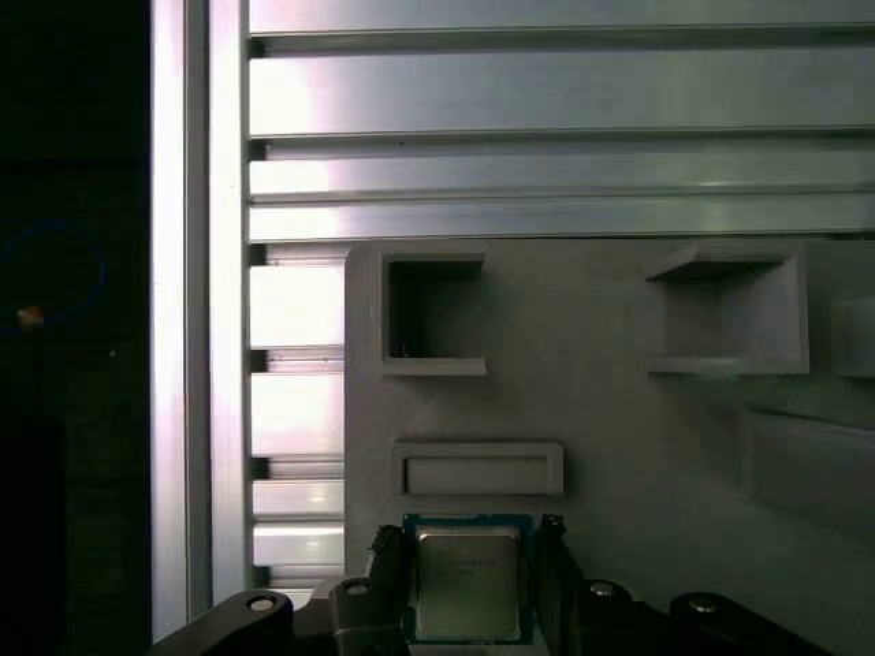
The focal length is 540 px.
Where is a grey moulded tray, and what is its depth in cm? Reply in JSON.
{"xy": [733, 297], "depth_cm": 18.2}
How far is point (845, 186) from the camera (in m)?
0.202
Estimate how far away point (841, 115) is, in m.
0.202
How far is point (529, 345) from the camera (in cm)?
19.4
